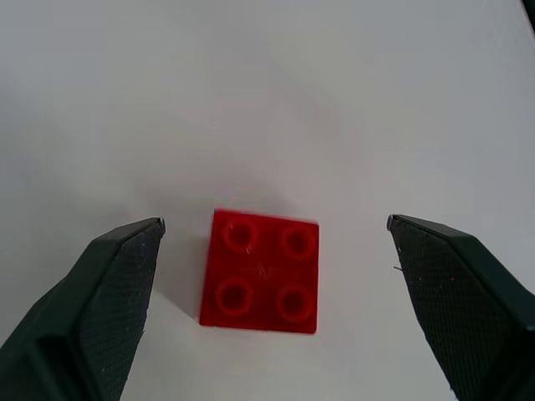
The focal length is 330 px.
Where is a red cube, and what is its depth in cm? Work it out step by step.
Position in the image: (262, 270)
Edges: (257, 329), (267, 215)
Size in the image = √((267 − 257)² + (329 − 215)²) = 114 px
Actual size ≈ 3.3 cm
Distance from the camera = focal length × actual size ÷ size in the image = 330 × 3.3 ÷ 114 = 9.6 cm
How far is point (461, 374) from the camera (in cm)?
6.9
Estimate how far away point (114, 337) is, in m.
0.067
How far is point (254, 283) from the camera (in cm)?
9.3
